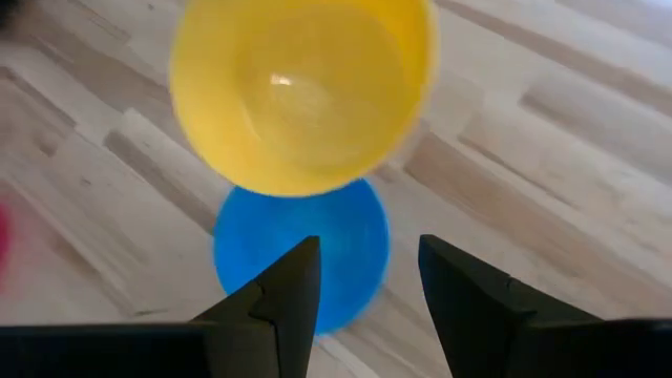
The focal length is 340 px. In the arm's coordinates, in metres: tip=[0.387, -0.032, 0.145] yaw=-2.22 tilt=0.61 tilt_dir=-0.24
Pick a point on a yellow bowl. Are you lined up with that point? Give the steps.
Yellow bowl: pixel (299, 72)
Spot straight below the gripper: (411, 253)
Error right in the picture: about -0.050 m
Error up in the picture: about 0.095 m
Picture right, in the arm's axes = (cos(yaw), sin(yaw)) = (cos(-2.22), sin(-2.22)) = (-0.605, -0.797)
Picture up, in the arm's axes = (-sin(yaw), cos(yaw)) = (0.797, -0.605)
Move = error right * picture right + error up * picture up = -0.050 * (-0.605, -0.797) + 0.095 * (0.797, -0.605) = (0.106, -0.018) m
Target = tip + move = (0.387, -0.032) + (0.106, -0.018) = (0.493, -0.050) m
Length of the move = sqrt(0.106^2 + (-0.018)^2) = 0.108 m
Lined up (within 0.02 m)? 0.108 >= 0.02, so no
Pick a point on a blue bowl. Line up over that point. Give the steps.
Blue bowl: pixel (265, 224)
Spot straight below the gripper: (411, 253)
Error right in the picture: about -0.114 m
Error up in the picture: about 0.023 m
Picture right, in the arm's axes = (cos(yaw), sin(yaw)) = (cos(-2.22), sin(-2.22)) = (-0.605, -0.797)
Picture up, in the arm's axes = (-sin(yaw), cos(yaw)) = (0.797, -0.605)
Move = error right * picture right + error up * picture up = -0.114 * (-0.605, -0.797) + 0.023 * (0.797, -0.605) = (0.087, 0.077) m
Target = tip + move = (0.387, -0.032) + (0.087, 0.077) = (0.474, 0.045) m
Length of the move = sqrt(0.087^2 + 0.077^2) = 0.116 m
Already lined up (within 0.02 m)? 0.116 >= 0.02, so no
